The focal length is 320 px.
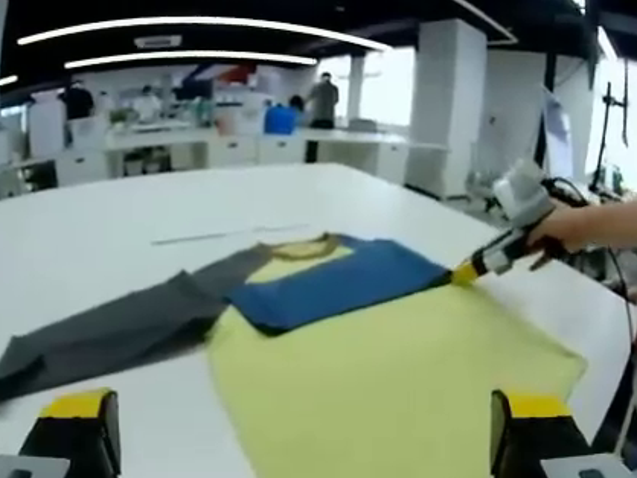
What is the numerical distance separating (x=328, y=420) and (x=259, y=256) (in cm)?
28.7

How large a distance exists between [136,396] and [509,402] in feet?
0.860

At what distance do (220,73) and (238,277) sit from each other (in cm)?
635.9

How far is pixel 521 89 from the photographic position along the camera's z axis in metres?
3.716

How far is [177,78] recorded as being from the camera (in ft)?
16.612

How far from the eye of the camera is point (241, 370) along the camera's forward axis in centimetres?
26.2

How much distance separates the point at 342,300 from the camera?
37.3 centimetres

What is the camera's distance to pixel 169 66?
5240mm

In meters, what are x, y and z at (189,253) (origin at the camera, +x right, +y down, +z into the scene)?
(-0.196, 0.021, 0.468)

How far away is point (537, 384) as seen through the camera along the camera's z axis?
0.829ft

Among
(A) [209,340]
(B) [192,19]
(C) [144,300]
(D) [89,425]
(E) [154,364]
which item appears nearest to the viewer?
(D) [89,425]

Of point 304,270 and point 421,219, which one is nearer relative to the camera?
point 304,270

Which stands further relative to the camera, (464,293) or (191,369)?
(464,293)

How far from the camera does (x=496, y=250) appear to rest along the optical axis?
38.6cm

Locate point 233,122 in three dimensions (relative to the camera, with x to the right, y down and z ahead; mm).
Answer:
(-661, -935, 2402)

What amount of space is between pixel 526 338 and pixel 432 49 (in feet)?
15.906

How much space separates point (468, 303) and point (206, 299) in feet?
1.093

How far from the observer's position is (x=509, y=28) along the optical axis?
337.5cm

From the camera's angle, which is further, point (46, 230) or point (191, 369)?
point (46, 230)

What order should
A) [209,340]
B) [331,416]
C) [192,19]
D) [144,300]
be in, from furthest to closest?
[192,19]
[144,300]
[209,340]
[331,416]

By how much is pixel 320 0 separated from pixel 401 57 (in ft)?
5.676

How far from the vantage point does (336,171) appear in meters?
1.157

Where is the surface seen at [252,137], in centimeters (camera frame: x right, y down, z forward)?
(-50.8, -79.5, 240.4)
